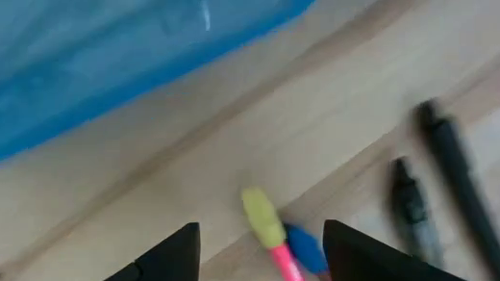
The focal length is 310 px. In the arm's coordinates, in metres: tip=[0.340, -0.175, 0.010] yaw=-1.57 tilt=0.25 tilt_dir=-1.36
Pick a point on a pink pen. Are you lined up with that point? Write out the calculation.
Pink pen: at (284, 269)
Going straight down, the gripper lands at: (255, 226)
Gap right in the picture: about 0.011 m
Gap up in the picture: about -0.018 m
Picture right, in the arm's axes = (cos(yaw), sin(yaw)) = (cos(-1.57), sin(-1.57)) = (0.001, -1.000)
Picture up, in the arm's axes = (-sin(yaw), cos(yaw)) = (1.000, 0.001)
Move = gap right * picture right + gap up * picture up = 0.011 * (0.001, -1.000) + (-0.018) * (1.000, 0.001) = (-0.018, -0.011) m
Target = tip + move = (0.340, -0.175) + (-0.018, -0.011) = (0.322, -0.186) m
Distance to move = sqrt((-0.018)^2 + (-0.011)^2) = 0.021 m
Lined up (within 0.02 m)? 0.021 >= 0.02, so no
